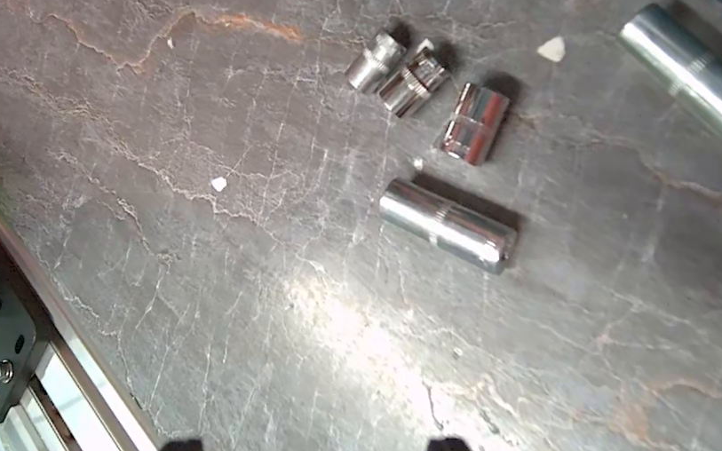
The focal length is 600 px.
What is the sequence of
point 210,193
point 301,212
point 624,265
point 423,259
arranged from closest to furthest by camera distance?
point 624,265 → point 423,259 → point 301,212 → point 210,193

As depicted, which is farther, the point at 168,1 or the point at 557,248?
the point at 168,1

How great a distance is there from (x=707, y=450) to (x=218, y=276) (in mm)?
195

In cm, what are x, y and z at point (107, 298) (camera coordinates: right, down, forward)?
(-13.8, 3.6, 31.9)

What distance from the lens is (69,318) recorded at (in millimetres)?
332

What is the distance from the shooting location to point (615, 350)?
21.1 cm

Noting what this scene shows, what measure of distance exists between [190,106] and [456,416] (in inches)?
7.15

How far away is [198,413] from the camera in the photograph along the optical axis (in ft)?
0.947

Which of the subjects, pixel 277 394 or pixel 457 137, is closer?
pixel 457 137

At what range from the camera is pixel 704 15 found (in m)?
0.198

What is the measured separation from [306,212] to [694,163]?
0.473 ft

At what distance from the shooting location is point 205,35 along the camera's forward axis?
29.2 centimetres

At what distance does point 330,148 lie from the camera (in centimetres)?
25.9

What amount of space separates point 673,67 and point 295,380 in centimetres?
18.0

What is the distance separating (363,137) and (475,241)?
66 millimetres

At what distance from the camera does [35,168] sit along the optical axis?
35.2cm

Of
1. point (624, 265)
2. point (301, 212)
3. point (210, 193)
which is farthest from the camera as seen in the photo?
point (210, 193)

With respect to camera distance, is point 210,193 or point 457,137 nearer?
point 457,137

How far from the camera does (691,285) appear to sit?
0.201 m

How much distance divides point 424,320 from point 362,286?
2.8 centimetres

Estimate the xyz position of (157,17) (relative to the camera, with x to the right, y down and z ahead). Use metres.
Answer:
(-0.112, -0.107, 0.308)

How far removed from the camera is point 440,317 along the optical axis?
23.7 cm

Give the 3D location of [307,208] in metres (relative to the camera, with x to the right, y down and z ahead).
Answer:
(-0.025, -0.008, 0.264)
